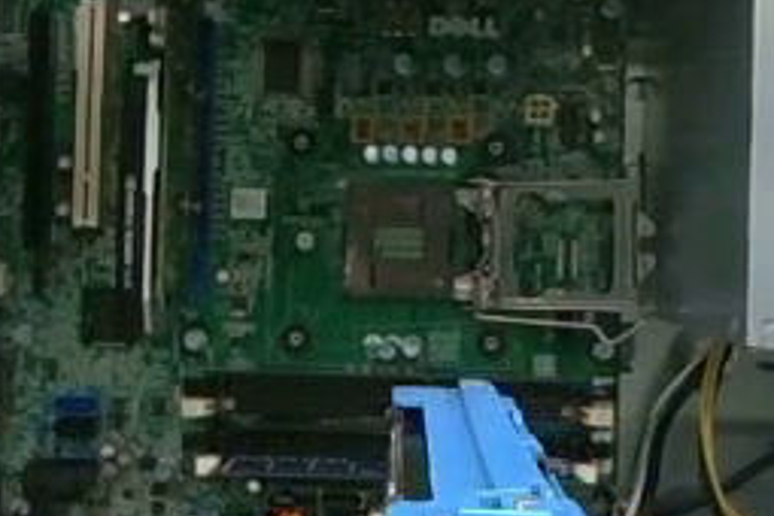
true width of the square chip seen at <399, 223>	1.5 inches
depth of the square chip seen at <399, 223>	18.1 inches
